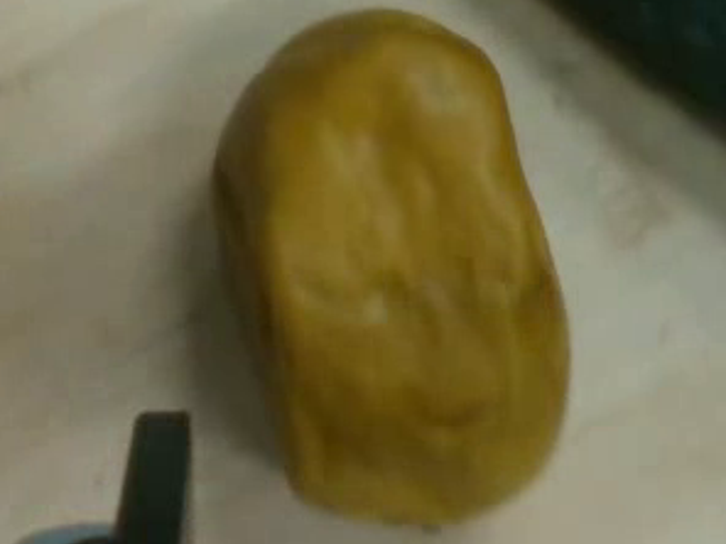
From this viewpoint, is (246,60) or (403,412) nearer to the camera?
(403,412)

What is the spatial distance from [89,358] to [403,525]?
2.72 inches

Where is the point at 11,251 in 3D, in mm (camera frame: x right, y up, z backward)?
(-70, 4, -291)

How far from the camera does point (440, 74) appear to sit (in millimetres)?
255

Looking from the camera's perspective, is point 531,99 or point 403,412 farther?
point 531,99

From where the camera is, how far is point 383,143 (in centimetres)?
25.3

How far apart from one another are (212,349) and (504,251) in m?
0.071

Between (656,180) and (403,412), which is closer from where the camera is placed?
(403,412)

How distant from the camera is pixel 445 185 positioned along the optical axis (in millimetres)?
252

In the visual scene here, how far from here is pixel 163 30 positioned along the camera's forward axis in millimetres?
303

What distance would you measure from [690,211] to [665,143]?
1.5cm

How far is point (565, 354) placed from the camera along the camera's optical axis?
0.849 feet

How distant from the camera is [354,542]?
289 mm

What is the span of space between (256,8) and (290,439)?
97mm

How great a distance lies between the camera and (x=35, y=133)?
0.972 ft

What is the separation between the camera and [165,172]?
29.8 centimetres

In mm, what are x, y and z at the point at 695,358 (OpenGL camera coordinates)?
(66, -17, -302)

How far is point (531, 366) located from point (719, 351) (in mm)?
66

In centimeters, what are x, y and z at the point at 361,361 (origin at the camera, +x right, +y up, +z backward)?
(0.0, -1.5, -24.9)

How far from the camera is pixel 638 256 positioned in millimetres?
305

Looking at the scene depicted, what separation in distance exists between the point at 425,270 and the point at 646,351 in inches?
2.79
